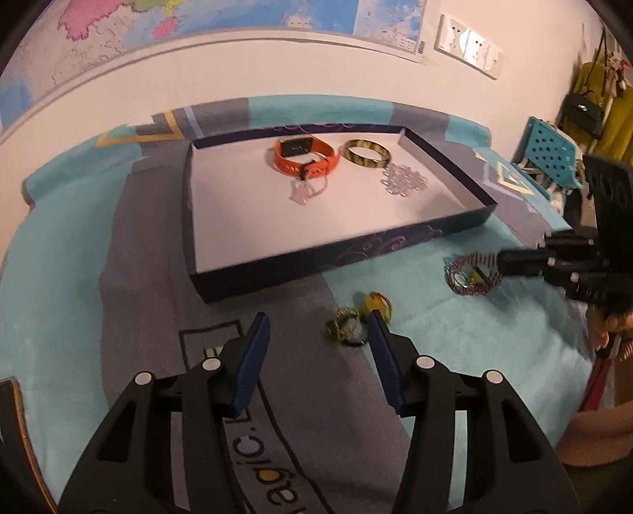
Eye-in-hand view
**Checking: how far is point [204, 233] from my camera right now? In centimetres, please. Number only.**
17.1

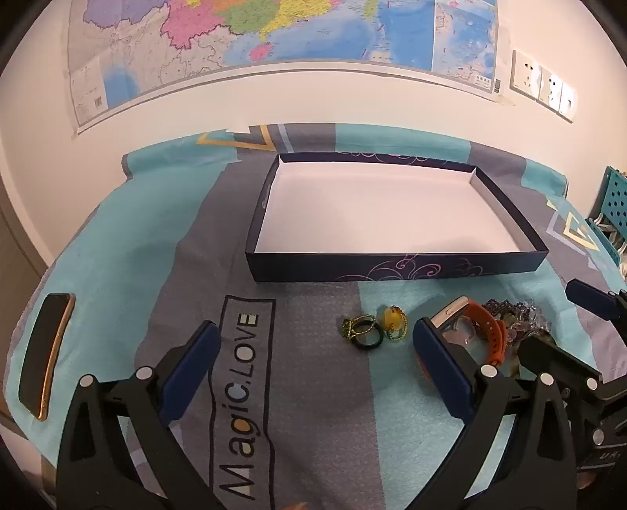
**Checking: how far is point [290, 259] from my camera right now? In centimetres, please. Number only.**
16.7

